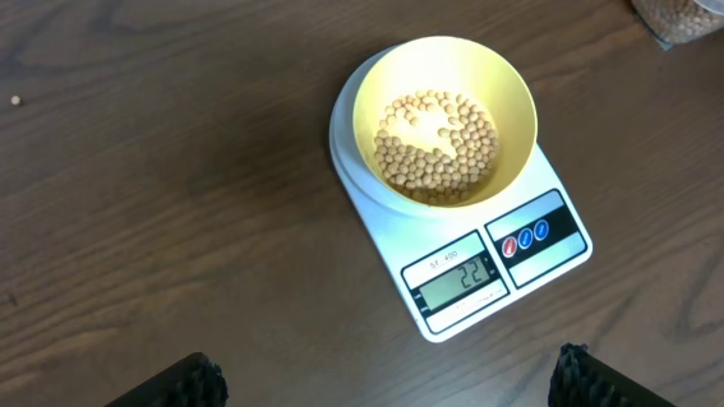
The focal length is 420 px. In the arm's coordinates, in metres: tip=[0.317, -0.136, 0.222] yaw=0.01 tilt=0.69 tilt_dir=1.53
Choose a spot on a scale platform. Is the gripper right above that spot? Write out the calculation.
Scale platform: pixel (471, 260)
Where the gripper would land: (374, 342)
Error right in the picture ≈ 0.072 m
Error up in the picture ≈ 0.060 m
Picture right, in the arm's axes = (cos(yaw), sin(yaw)) = (cos(0.01), sin(0.01)) = (1.000, 0.010)
Picture up, in the arm's axes = (-sin(yaw), cos(yaw)) = (-0.010, 1.000)
Move = error right × picture right + error up × picture up = 0.072 × (1.000, 0.010) + 0.060 × (-0.010, 1.000) = (0.071, 0.061) m
New position = tip + move = (0.317, -0.136) + (0.071, 0.061) = (0.388, -0.075) m
Length of the move = √(0.071² + 0.061²) = 0.094 m
Lined up (within 0.02 m)? 0.094 ≥ 0.02, so no
